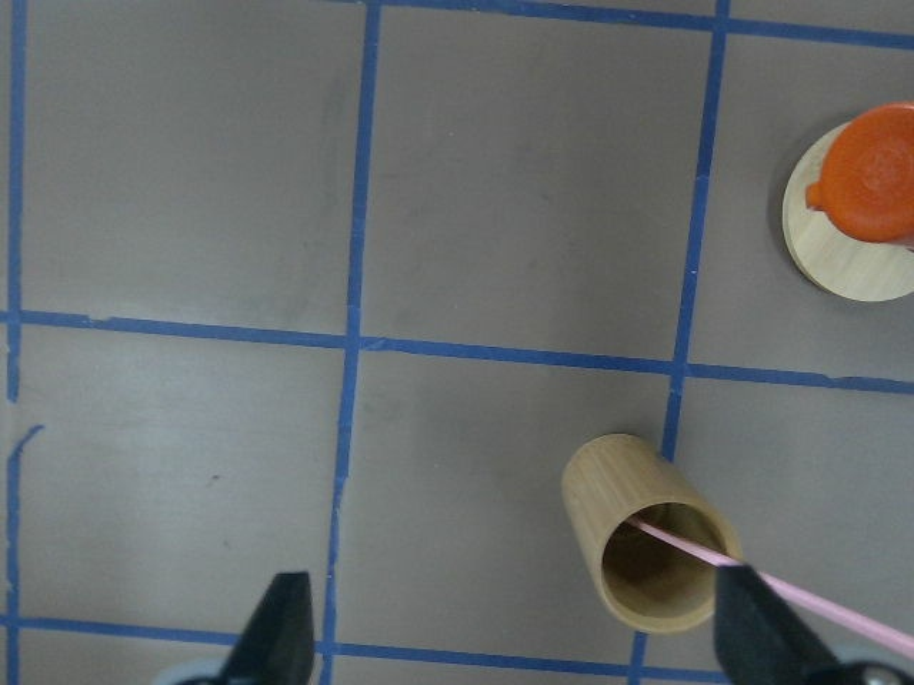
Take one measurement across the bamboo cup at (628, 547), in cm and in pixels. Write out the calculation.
True size ≈ 7.8 cm
Edge pixels: (594, 582), (690, 486)
Apparent size = √((690 − 594)² + (582 − 486)²) = 136 px
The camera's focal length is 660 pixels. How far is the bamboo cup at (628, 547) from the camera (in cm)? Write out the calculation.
Distance from the camera = focal length × true size / apparent size = 660 × 7.8 / 136 = 37.9 cm
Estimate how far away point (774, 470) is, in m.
0.49
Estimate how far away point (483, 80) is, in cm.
45.4
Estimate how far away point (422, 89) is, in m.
0.46
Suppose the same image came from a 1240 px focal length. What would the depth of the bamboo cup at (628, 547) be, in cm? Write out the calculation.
Distance from the camera = focal length × true size / apparent size = 1240 × 7.8 / 136 = 71.1 cm
